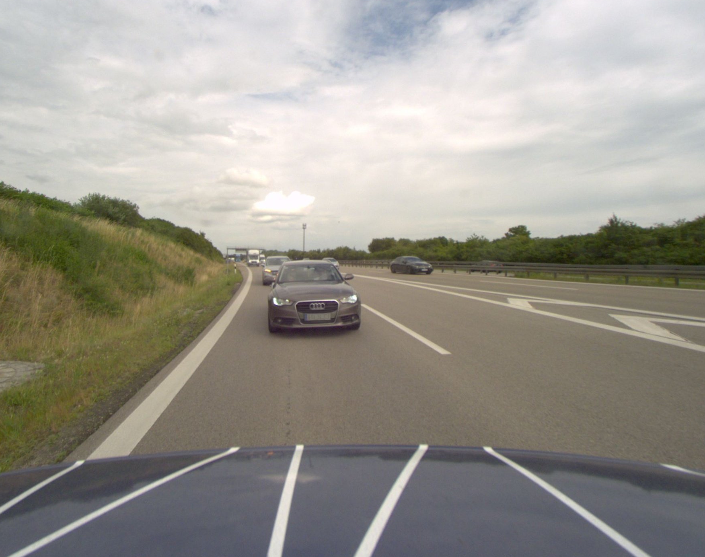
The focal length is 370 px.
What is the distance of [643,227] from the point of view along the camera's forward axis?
4137cm

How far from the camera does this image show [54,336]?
757cm

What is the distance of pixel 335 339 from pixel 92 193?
177 ft

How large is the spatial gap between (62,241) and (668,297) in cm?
2274

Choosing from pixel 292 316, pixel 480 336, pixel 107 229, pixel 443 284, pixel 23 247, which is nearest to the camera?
pixel 292 316

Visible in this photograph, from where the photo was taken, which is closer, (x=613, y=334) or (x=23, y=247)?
(x=613, y=334)

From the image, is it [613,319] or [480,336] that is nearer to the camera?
[480,336]

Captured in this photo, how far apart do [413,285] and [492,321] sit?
10184mm

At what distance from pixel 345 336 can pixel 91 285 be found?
8.61 meters

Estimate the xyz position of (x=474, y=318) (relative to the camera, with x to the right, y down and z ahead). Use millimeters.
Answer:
(2969, 1004, 9947)

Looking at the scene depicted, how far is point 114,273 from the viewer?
15.0 metres

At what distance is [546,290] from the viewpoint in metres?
17.0

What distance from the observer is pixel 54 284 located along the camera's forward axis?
1046 cm

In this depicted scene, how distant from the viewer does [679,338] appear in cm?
768

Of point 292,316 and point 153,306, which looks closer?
point 292,316

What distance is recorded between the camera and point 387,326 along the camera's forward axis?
8762mm

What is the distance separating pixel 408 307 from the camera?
11.9 meters

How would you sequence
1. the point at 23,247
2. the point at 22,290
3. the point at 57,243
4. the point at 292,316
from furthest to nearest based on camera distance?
the point at 57,243, the point at 23,247, the point at 22,290, the point at 292,316

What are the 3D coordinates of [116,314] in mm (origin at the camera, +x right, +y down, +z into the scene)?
(-7543, 1144, 10661)

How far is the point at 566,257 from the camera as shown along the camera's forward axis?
150 feet

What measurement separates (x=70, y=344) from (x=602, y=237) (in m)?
49.6

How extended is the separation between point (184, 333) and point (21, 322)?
157 inches

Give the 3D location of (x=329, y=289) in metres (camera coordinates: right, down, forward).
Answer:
(-0.55, 0.22, 7.53)
